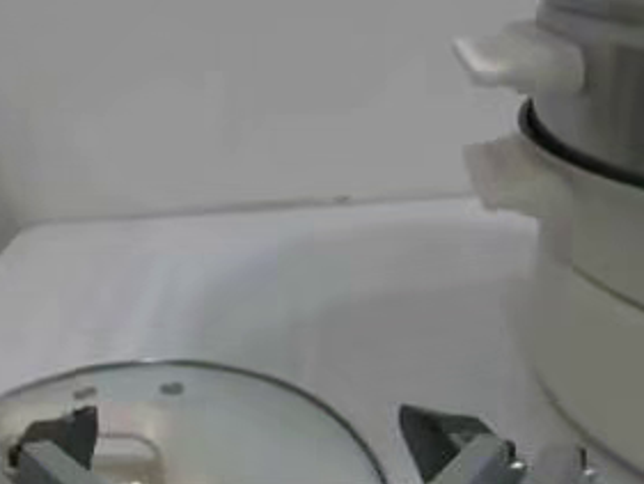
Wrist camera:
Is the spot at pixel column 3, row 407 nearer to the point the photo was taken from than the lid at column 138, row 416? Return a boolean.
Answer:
false
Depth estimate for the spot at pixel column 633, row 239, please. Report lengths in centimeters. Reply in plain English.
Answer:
Measured from the camera, the spot at pixel column 633, row 239 is 33.9 centimeters away.
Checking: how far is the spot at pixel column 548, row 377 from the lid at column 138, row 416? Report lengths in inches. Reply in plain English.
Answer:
The Euclidean distance from the spot at pixel column 548, row 377 to the lid at column 138, row 416 measures 8.8 inches.
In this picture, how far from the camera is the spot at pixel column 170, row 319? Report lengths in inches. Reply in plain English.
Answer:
The spot at pixel column 170, row 319 appears at a camera distance of 21.4 inches.
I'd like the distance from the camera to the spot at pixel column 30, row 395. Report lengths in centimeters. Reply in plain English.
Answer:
Measured from the camera, the spot at pixel column 30, row 395 is 45.3 centimeters away.
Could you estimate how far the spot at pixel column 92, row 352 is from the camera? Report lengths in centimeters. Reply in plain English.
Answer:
The range from the camera to the spot at pixel column 92, row 352 is 50.7 centimeters.
